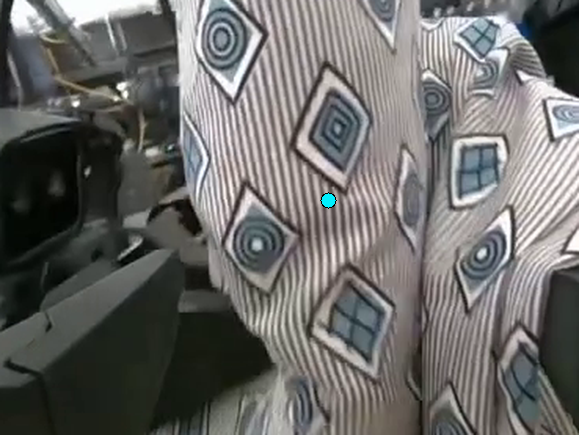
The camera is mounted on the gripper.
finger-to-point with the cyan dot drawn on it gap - 1.7 centimeters
